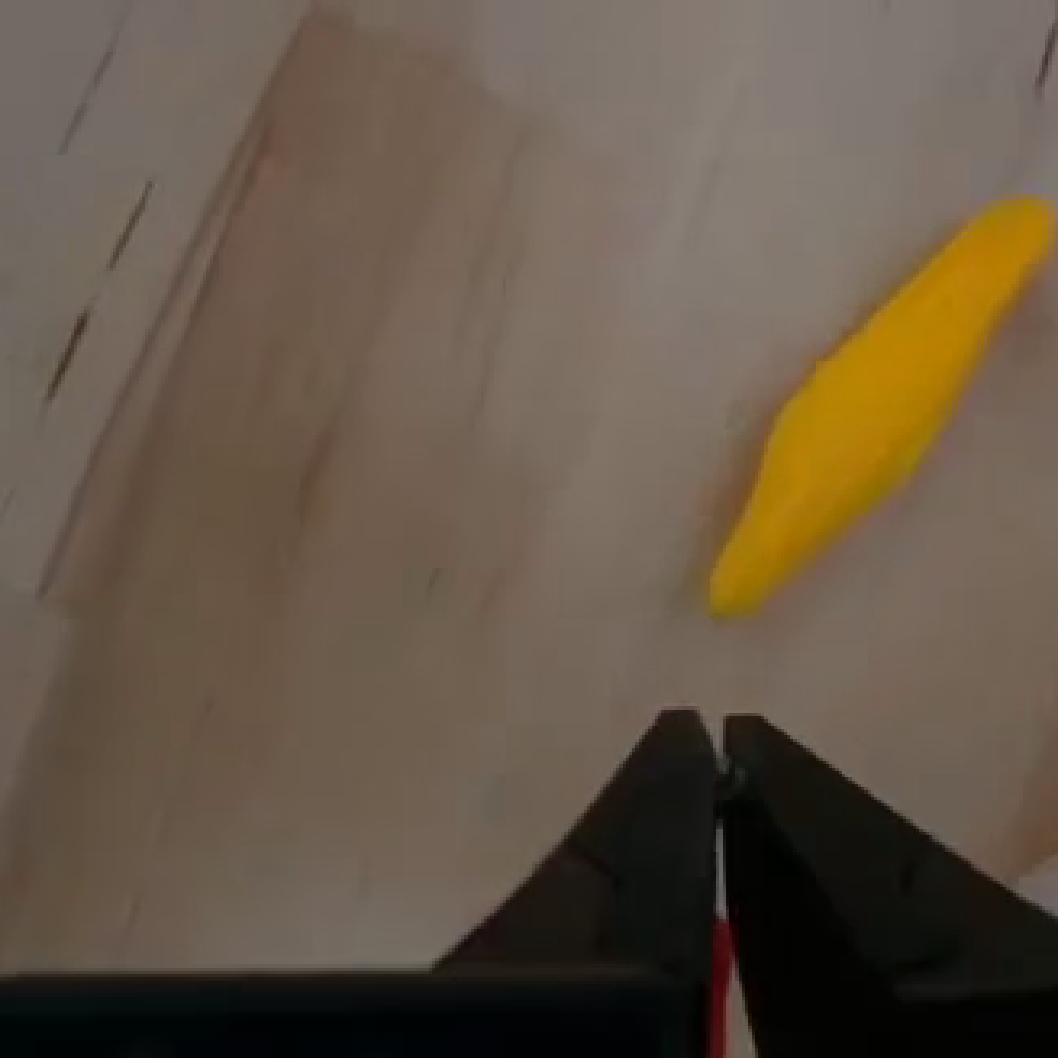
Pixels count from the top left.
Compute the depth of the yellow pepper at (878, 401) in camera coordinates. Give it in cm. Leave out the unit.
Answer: 12.6
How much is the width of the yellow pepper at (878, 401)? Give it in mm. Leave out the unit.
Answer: 17
